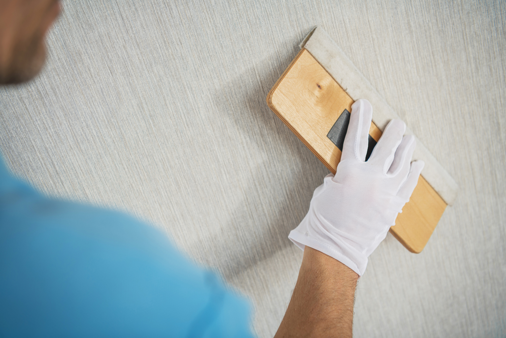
Query: Please tell me the depth of the wooden smoothing tool at 327,127 as seen from the camera. Answer in metres. Leave out the unit.
Result: 0.392
Query: I want to know how far the white cotton glove at 361,192 is from the camera. Answer in metres. Leave out the unit.
Result: 0.395
Query: At what distance from the camera does the point at 71,30 appear, in metres? Leave out the unit.
Result: 0.382
